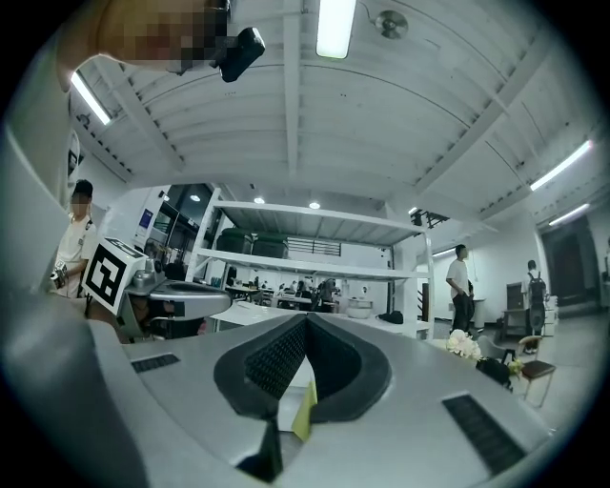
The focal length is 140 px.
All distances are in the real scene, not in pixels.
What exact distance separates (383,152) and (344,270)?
162.6cm

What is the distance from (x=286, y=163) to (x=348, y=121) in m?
1.013

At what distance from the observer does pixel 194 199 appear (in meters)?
4.619

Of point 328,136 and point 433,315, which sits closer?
point 433,315

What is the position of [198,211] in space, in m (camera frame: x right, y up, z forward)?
(-4.228, 1.275, 4.839)

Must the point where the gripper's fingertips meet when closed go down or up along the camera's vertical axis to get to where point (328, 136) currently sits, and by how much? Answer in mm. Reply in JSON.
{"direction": "up", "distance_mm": 1313}

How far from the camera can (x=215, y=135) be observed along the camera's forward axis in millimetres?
1444

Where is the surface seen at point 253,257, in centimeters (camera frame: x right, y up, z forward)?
(-37.2, -10.0, 97.0)

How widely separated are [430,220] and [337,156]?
4010mm

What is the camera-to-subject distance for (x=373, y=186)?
1966 millimetres

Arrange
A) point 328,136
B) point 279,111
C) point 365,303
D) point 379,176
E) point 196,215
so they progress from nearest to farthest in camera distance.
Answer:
point 279,111, point 328,136, point 379,176, point 365,303, point 196,215

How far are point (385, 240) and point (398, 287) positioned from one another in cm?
57.5

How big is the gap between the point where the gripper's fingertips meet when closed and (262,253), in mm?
1096

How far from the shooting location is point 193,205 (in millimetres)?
4613

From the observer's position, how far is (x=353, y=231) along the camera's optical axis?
56.31 inches

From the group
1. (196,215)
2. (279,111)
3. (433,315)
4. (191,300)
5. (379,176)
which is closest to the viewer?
(191,300)

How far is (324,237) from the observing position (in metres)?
1.696

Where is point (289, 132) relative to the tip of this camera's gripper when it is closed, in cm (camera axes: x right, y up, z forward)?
(-16.7, 118.6, 115.5)

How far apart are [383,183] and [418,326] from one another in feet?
6.305

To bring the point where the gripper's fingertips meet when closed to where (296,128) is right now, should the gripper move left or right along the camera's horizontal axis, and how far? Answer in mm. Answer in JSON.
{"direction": "left", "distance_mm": 87}

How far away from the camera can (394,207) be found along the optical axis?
184.6 cm

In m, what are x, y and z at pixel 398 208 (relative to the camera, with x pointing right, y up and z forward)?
(1.312, 0.501, 1.813)

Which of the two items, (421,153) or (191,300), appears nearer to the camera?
(191,300)

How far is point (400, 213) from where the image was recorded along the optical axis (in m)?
1.784

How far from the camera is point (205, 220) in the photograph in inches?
41.18

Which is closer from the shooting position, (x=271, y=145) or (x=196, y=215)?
(x=271, y=145)

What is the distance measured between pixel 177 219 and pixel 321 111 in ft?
18.250
